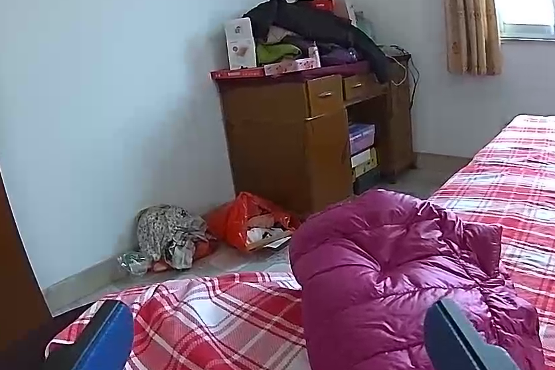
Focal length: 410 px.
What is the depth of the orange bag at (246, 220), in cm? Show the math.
True size ≈ 31.6 cm
Opposite edges: (216, 235), (277, 206)
Size in the image = sqrt((277 - 216)^2 + (235 - 206)^2) = 68 px
Depth = focal length * true size / size in the image = 410 * 31.6 / 68 = 190.5 cm
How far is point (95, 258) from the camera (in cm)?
171.4
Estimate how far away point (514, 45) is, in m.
1.96
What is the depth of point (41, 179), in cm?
149.9
